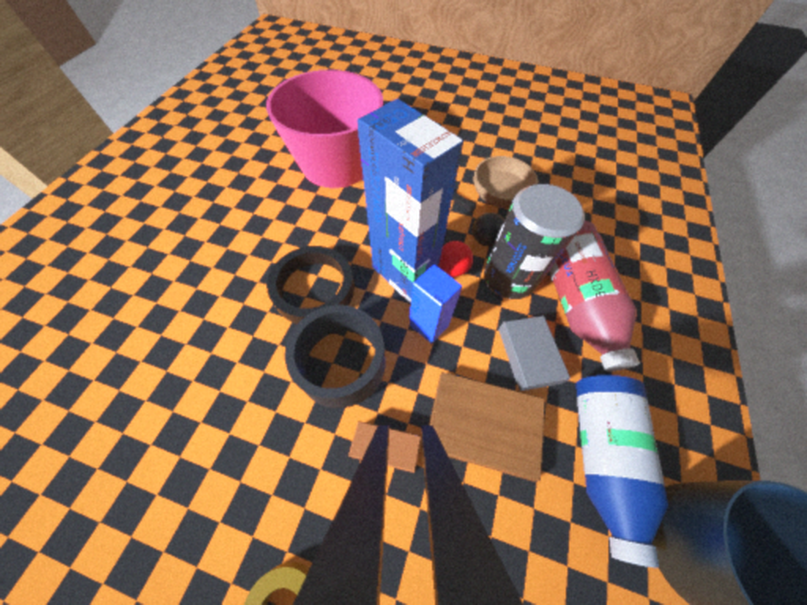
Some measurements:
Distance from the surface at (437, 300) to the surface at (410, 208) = 81 millimeters
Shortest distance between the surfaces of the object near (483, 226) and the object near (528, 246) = 10 millimeters
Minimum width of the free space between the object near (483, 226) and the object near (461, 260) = 24 millimeters
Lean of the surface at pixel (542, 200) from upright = 90°
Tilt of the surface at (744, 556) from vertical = 90°
